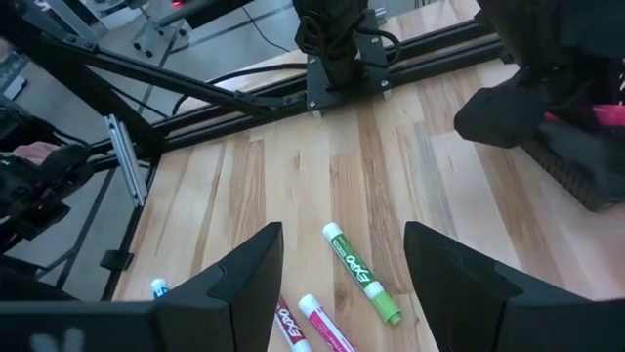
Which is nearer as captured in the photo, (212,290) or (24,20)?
(212,290)

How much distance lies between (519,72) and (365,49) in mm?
253

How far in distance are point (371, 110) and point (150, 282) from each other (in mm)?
381

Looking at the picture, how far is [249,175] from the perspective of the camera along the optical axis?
46.6 centimetres

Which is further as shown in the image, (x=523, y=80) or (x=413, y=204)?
(x=413, y=204)

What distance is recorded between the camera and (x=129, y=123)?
516 mm

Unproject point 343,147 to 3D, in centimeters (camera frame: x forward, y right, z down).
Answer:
(43.1, 4.0, -4.1)

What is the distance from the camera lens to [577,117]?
26.7 cm

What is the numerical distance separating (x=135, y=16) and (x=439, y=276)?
3690 millimetres

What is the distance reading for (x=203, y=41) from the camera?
8.735ft

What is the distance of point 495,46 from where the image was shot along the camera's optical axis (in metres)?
0.411

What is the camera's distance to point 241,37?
2.456 m

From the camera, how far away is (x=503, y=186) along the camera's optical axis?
0.325 metres

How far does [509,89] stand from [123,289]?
1.657ft

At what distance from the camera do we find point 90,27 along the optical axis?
3.588 metres

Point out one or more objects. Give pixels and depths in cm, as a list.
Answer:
- green marker (361, 276): 31.0 cm

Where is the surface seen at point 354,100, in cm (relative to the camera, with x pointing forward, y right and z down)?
(47.4, 6.0, -11.5)

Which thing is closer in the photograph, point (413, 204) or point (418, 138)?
point (413, 204)
